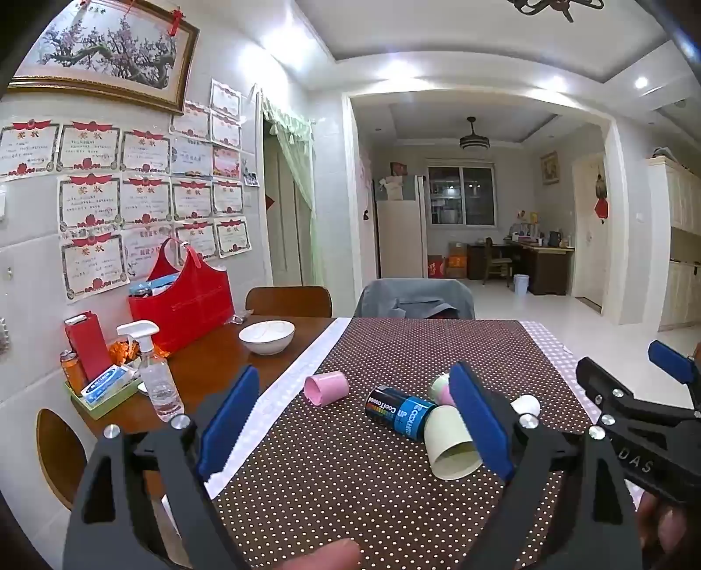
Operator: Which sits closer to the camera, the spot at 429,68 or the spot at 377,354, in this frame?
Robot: spot at 377,354
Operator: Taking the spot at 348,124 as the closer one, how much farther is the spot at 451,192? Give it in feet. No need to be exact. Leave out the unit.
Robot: 8
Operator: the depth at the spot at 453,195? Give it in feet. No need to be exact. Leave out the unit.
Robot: 15
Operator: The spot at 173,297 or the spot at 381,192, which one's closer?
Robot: spot at 173,297
